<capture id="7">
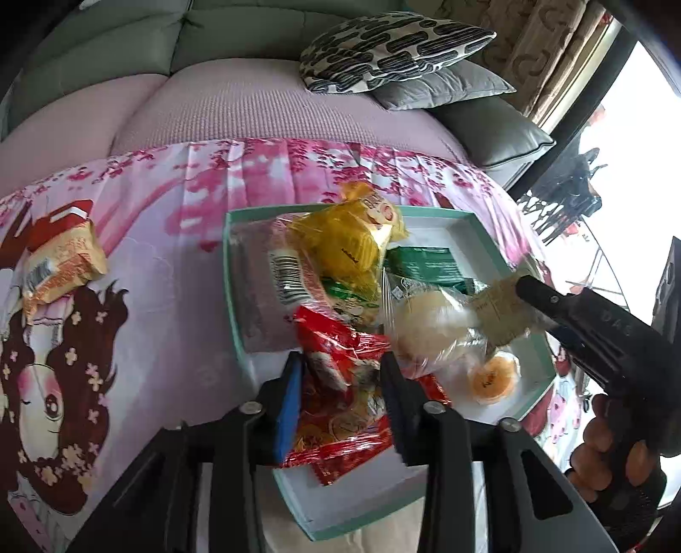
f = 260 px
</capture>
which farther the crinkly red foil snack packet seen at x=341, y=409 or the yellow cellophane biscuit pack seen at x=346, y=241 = the yellow cellophane biscuit pack
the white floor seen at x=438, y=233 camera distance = 29.2 centimetres
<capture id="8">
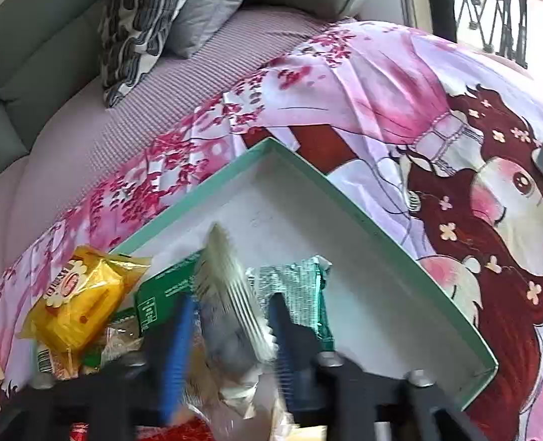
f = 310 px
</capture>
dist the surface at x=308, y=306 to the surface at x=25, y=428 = 14.3 centimetres
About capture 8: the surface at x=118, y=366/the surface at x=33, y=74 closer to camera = the surface at x=118, y=366
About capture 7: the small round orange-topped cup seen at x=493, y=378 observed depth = 18.5 centimetres
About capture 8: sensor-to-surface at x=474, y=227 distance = 17.5 centimetres
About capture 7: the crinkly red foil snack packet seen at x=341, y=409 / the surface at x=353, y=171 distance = 28.5 centimetres
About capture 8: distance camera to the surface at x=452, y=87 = 24.9 centimetres
